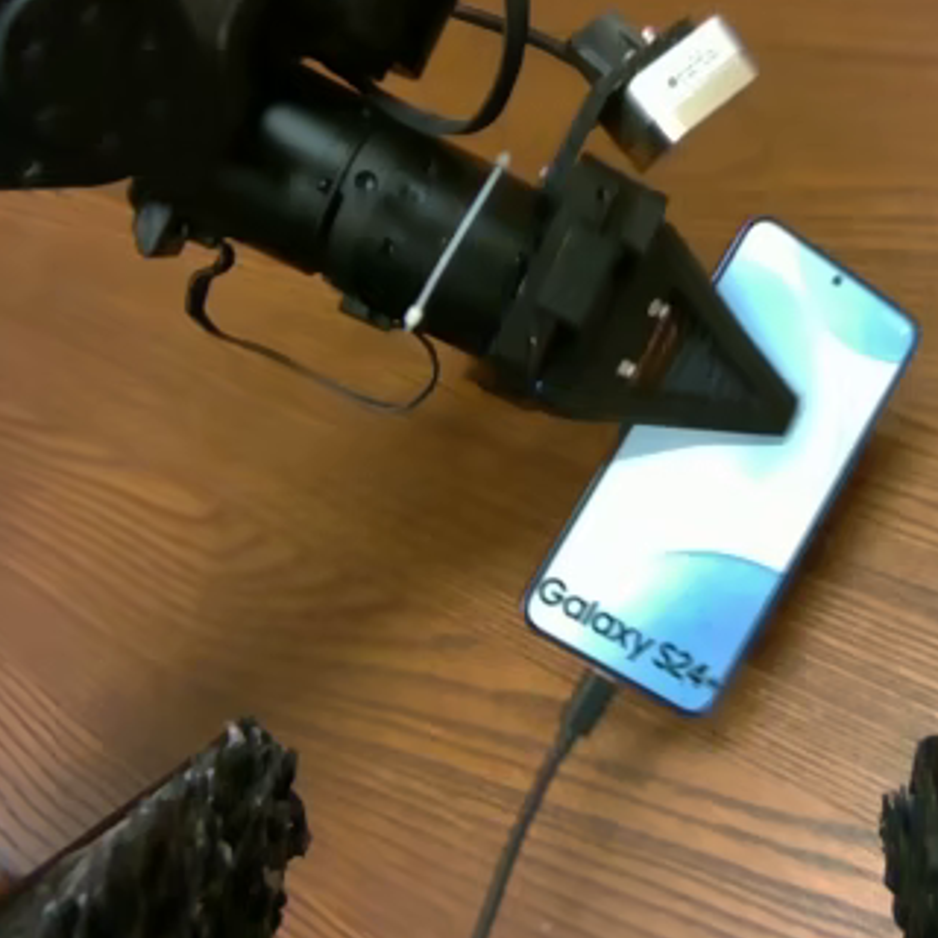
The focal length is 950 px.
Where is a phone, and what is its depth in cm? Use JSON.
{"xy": [660, 581], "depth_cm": 31.1}
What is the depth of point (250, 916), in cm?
8.2
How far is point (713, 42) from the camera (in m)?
0.290
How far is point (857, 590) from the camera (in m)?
0.370
